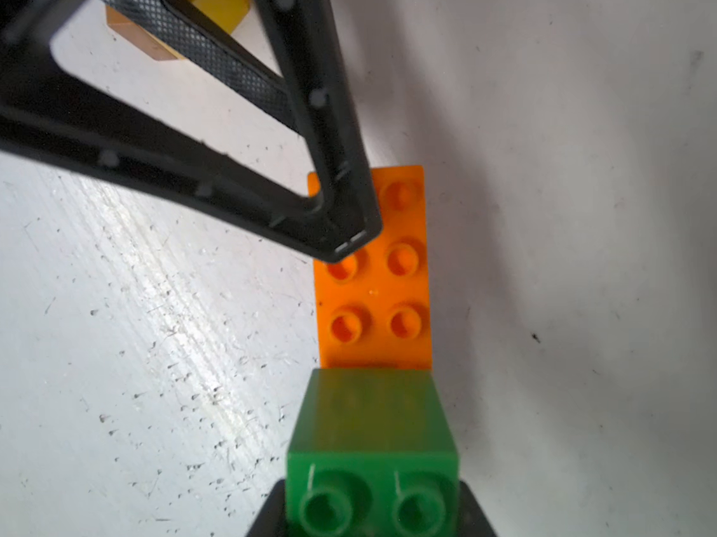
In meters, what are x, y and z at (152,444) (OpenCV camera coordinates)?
(-0.088, 0.070, 0.186)

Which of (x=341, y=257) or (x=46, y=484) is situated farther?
(x=46, y=484)

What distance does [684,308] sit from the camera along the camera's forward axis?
6.94 inches

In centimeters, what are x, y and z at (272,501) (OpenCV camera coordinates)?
(-1.5, 3.8, 7.7)

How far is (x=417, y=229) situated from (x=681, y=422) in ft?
0.525

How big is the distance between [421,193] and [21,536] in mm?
222

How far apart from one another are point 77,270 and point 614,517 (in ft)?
0.816

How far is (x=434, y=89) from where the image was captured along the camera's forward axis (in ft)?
0.547

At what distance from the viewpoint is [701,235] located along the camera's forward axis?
0.173m

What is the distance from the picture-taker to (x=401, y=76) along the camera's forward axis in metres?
0.166

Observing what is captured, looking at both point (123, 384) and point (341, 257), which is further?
point (123, 384)

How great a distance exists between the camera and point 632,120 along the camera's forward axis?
0.550 ft

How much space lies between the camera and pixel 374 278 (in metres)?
0.106

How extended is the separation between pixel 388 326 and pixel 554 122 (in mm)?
117

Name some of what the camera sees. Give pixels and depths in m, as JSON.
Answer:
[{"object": "green lego brick", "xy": [371, 475], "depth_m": 0.072}, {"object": "long orange lego brick", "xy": [374, 304], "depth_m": 0.106}]

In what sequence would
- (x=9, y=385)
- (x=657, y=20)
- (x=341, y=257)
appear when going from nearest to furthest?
(x=341, y=257), (x=657, y=20), (x=9, y=385)

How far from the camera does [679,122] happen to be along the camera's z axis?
167 mm

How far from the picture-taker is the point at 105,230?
0.576ft
